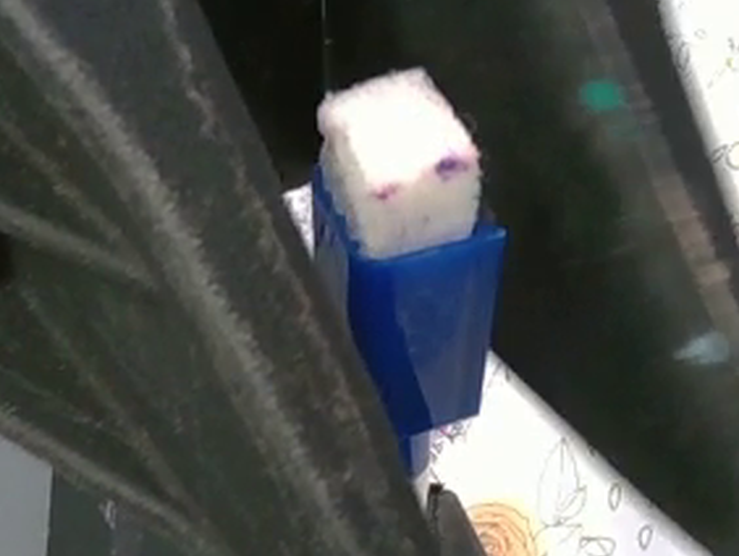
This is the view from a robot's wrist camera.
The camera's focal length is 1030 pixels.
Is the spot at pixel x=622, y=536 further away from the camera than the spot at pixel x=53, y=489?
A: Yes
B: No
B

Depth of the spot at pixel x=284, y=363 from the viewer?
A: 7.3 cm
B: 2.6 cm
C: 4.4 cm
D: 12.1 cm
A

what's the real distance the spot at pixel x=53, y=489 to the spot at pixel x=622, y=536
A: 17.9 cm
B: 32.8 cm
B

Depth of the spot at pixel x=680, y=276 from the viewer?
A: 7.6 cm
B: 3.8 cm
A

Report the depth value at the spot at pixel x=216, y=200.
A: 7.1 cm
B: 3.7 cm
A

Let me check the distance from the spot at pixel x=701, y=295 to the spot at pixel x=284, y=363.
3.1 cm

